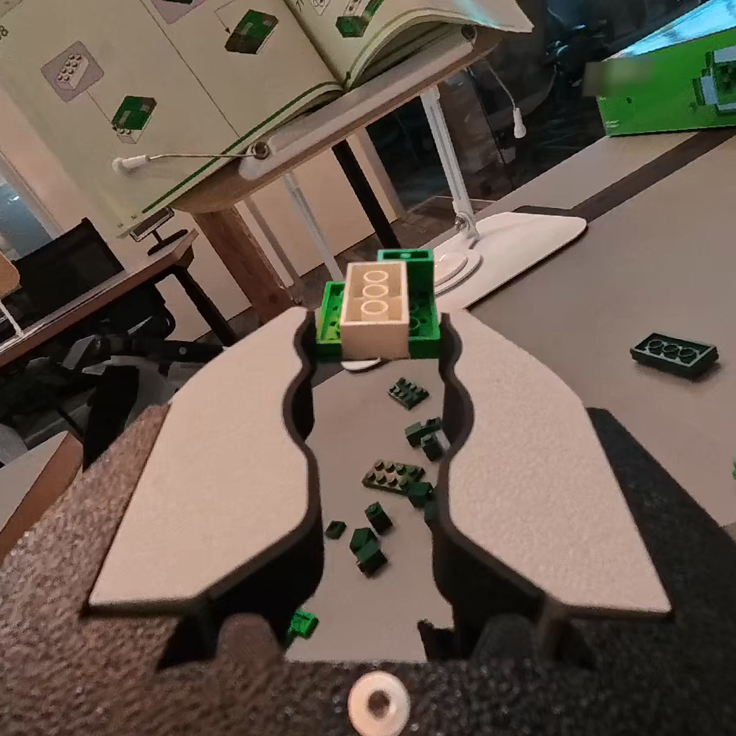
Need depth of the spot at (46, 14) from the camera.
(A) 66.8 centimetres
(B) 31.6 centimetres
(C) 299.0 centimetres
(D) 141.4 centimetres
B
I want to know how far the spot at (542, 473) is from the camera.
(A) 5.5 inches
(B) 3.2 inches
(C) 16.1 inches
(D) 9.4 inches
B
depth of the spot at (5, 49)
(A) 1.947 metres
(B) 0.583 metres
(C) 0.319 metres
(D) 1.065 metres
C
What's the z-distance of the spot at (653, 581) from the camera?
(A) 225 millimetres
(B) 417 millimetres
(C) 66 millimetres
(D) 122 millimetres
C
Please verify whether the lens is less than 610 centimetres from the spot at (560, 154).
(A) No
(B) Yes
B
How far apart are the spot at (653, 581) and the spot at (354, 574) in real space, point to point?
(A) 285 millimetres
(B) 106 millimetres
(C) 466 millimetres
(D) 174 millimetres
D
